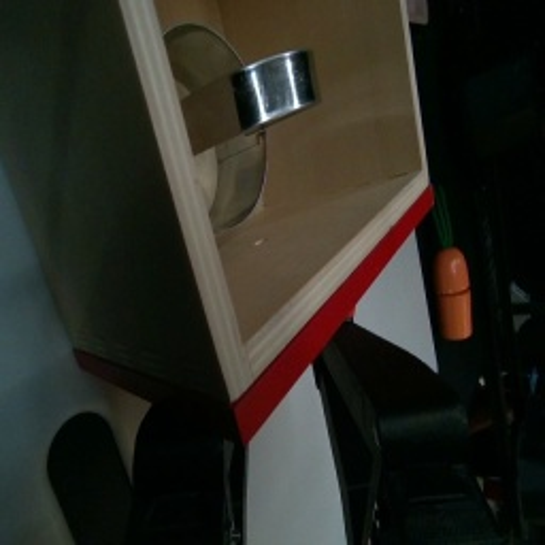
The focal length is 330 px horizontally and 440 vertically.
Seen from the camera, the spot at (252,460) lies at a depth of 0.16 m.
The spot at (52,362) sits 0.10 m from the camera.
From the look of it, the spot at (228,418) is 0.07 m from the camera.
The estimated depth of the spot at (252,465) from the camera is 0.16 m.
